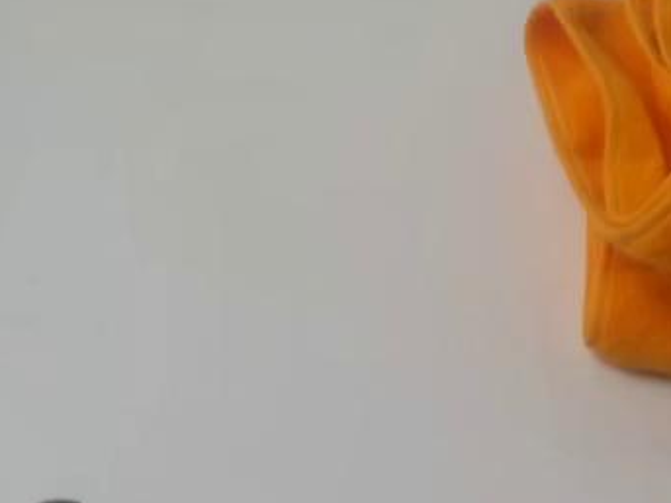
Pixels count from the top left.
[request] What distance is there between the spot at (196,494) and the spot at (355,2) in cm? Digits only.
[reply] 26.6
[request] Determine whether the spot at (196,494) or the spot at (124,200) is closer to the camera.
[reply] spot at (196,494)
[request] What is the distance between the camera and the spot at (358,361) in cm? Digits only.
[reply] 44.4
